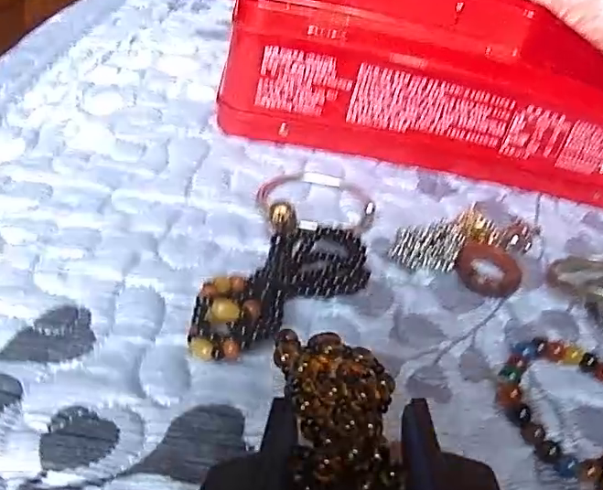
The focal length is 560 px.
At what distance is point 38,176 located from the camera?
22.1cm

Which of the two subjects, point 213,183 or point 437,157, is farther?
point 437,157

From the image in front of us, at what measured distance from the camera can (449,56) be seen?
0.24m

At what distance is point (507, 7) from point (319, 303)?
374mm

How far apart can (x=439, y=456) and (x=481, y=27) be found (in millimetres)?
445

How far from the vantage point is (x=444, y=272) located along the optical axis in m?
0.22

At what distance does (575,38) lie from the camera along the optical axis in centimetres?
37.8

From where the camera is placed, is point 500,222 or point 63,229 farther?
point 500,222

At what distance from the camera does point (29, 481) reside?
0.12 m

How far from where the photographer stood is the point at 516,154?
0.909 feet

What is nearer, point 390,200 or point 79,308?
point 79,308

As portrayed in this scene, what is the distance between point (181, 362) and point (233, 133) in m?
0.14

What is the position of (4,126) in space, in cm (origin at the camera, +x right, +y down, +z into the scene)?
(-14.6, -5.9, 24.5)

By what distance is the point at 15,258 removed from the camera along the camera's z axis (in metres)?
0.18

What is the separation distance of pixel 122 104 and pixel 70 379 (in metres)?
0.17

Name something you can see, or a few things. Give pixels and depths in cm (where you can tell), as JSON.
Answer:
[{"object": "brown ring", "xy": [489, 271]}, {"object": "red plastic box", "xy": [438, 75], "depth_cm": 24.9}, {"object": "multicolour bead bracelet", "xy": [576, 404]}]

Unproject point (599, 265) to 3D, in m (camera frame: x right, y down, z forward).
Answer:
(0.148, 0.009, 0.253)

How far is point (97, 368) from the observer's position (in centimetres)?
15.7
